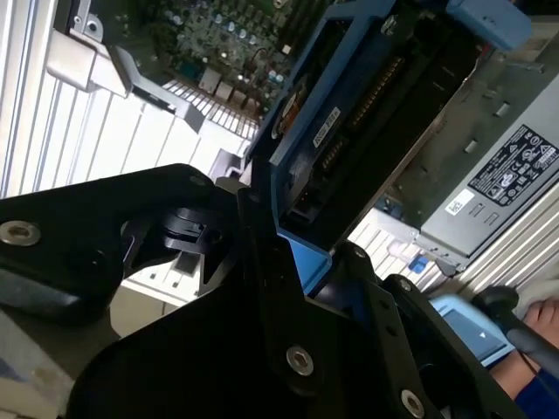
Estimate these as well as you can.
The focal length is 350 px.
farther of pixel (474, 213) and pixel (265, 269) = pixel (474, 213)
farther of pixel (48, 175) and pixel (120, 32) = pixel (48, 175)
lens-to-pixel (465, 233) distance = 33 centimeters
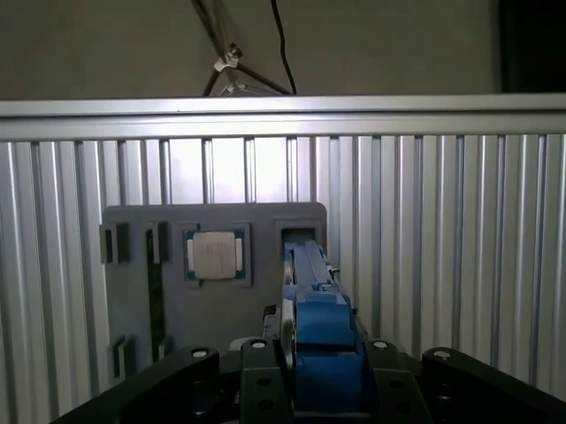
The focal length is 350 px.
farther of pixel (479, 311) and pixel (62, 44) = pixel (62, 44)
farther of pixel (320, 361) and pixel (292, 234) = pixel (292, 234)
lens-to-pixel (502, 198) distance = 33 centimeters
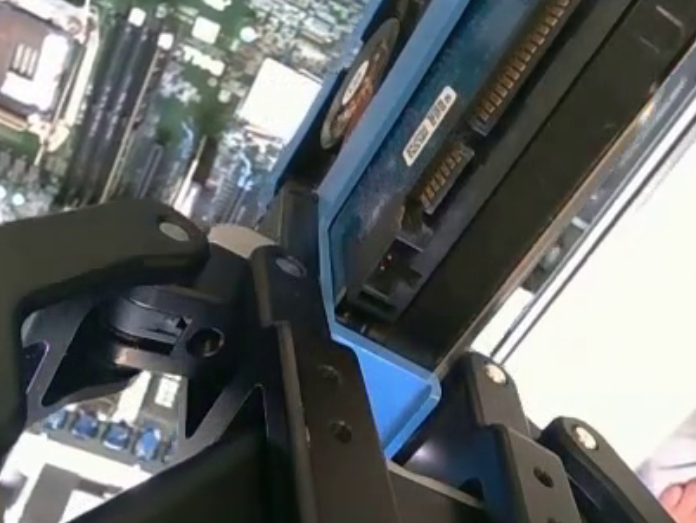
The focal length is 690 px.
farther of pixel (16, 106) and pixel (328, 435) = pixel (16, 106)
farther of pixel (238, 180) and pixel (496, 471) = pixel (238, 180)
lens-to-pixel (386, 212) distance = 13 centimeters
